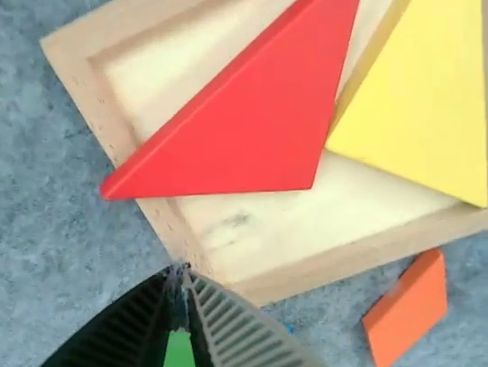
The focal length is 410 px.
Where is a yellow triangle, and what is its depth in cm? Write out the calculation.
Location: (428, 100)
Edge pixels: (340, 103), (483, 103)
Span in the image = 483 − 340 = 143 px
True span ≈ 4.3 cm
Depth = focal length × true span / span in the image = 410 × 4.3 / 143 = 12.3 cm
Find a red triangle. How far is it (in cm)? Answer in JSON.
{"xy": [256, 127], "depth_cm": 12.1}
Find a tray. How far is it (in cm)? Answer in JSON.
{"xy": [86, 54], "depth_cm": 10.9}
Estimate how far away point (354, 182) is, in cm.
14.3
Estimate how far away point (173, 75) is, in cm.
12.0
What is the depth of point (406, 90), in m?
0.119
